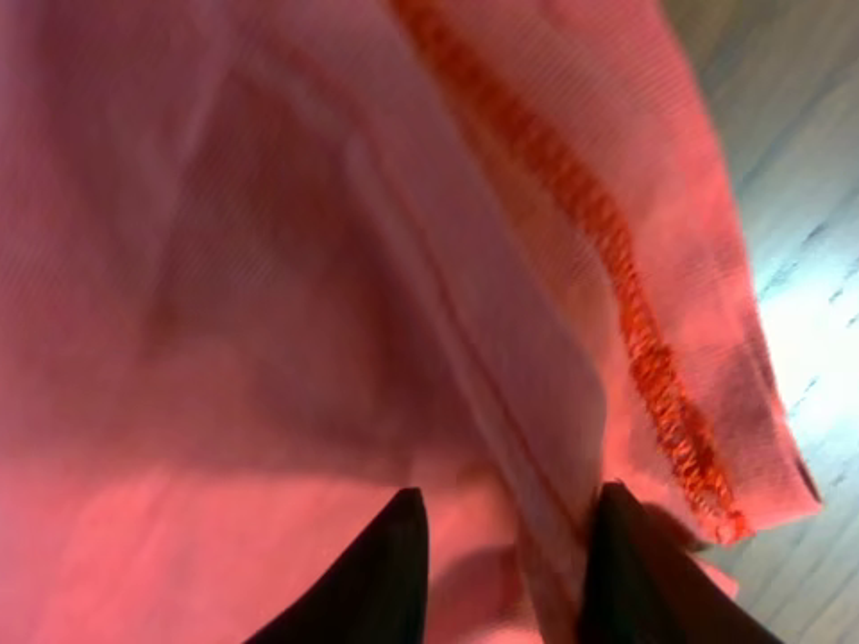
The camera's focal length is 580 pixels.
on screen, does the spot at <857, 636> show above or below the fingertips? below
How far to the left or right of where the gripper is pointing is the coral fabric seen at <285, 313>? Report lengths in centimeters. left 3.8 cm
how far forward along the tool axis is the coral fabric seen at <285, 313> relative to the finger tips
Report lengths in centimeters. ~1.9 cm
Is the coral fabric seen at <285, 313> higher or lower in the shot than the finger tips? higher
